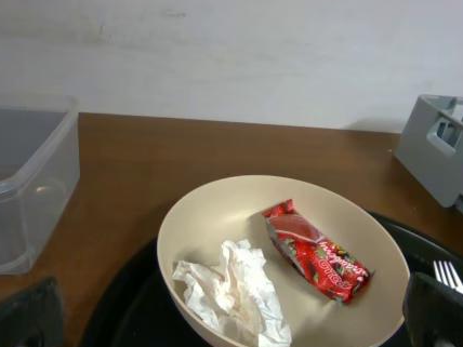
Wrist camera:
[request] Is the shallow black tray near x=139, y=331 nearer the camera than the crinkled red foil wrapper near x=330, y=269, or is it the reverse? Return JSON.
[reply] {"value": "shallow black tray"}
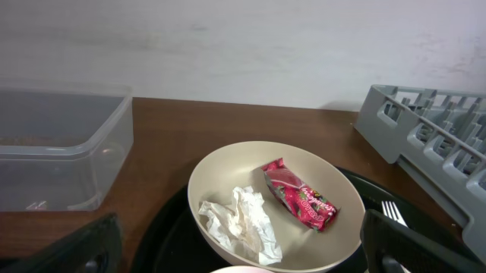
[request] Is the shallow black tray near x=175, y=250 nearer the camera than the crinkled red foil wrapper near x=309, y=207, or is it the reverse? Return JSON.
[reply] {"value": "shallow black tray"}
